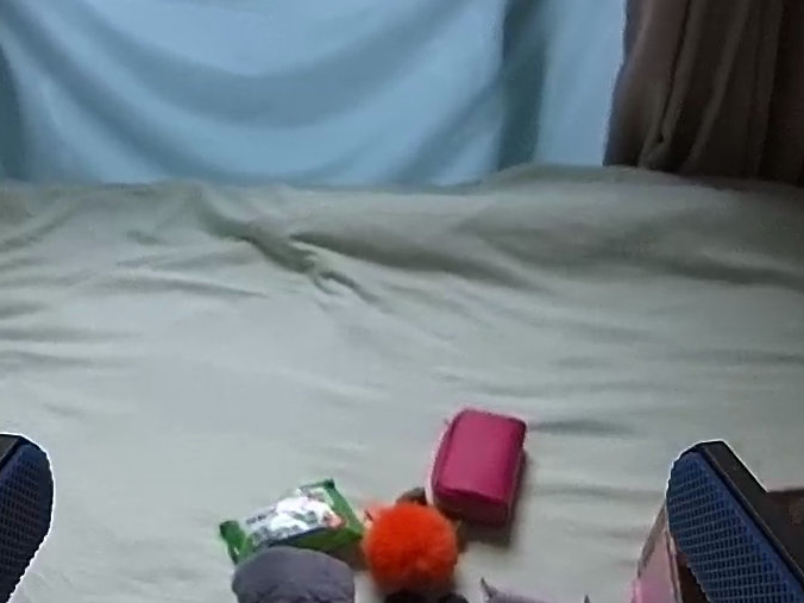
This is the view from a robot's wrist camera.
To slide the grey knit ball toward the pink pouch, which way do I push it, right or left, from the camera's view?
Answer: Right
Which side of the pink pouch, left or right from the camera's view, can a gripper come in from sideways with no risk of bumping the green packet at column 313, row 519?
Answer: Right
